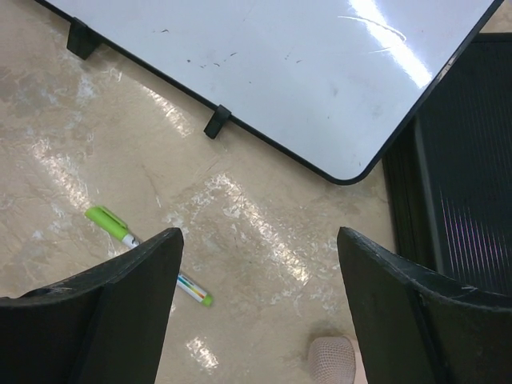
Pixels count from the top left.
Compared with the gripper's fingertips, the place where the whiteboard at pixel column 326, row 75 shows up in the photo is higher.
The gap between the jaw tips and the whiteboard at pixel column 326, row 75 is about 171 millimetres.
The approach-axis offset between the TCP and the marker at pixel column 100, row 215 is 90 millimetres.
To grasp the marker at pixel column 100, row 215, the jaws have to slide left.
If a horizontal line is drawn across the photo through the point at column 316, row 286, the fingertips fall above it.
